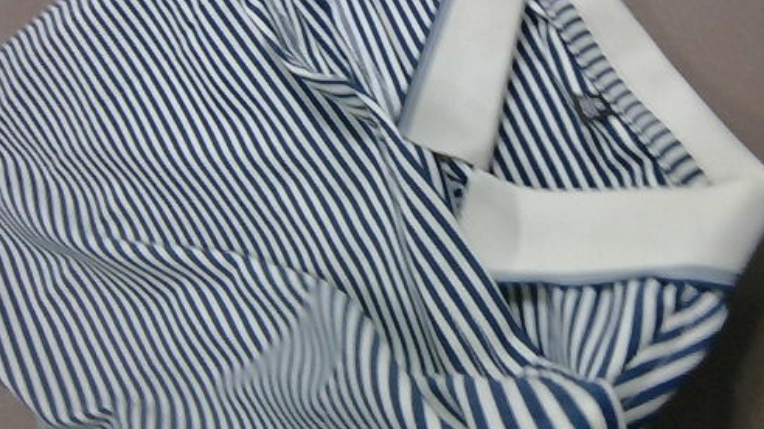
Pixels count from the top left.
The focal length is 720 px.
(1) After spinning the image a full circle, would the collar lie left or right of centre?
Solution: right
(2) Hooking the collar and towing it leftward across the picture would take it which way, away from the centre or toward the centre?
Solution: toward the centre
